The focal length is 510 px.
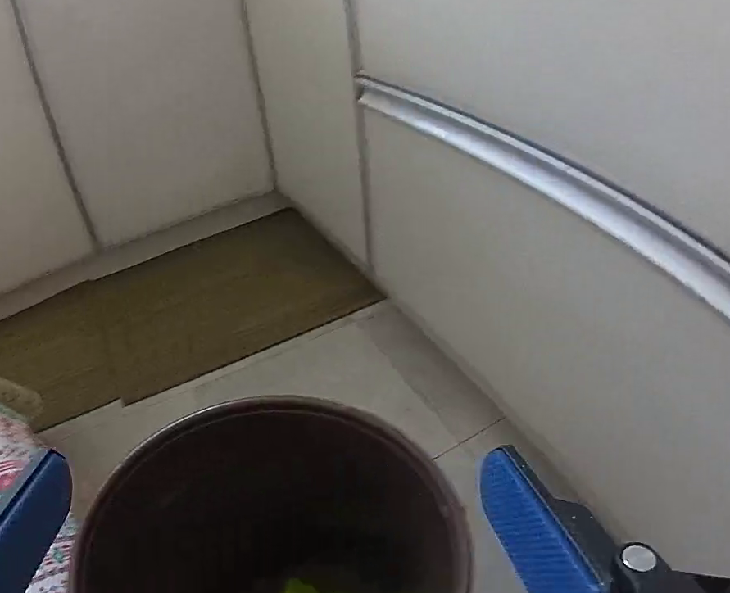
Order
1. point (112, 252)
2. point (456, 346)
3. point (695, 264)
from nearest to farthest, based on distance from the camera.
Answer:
point (695, 264)
point (456, 346)
point (112, 252)

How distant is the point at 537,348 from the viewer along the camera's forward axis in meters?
0.516

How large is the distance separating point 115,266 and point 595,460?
3.188 ft

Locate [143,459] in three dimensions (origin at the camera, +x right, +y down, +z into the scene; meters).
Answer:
(-0.160, 0.122, 0.334)

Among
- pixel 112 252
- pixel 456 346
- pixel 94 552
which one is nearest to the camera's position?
pixel 94 552

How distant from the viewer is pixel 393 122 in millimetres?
596

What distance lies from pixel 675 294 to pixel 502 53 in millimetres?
245

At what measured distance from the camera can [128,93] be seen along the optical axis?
81.1 cm

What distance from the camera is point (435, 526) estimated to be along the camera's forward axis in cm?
32.2

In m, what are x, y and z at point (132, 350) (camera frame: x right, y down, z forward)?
(-0.415, 0.098, 0.837)

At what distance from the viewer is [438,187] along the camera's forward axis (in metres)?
0.574

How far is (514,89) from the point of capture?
0.408 m

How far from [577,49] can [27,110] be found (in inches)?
34.08

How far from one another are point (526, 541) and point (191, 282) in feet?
3.199

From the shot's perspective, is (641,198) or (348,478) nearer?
(641,198)

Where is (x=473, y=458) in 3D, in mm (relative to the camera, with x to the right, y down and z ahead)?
(153, 217, 657)

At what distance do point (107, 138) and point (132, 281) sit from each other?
0.317 m

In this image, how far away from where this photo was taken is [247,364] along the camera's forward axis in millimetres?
808

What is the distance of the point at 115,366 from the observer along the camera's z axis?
0.807m

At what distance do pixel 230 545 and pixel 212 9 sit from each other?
2.895ft

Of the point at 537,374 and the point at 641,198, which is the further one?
the point at 537,374

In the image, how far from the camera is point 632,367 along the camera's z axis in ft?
1.308

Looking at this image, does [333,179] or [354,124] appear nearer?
[354,124]
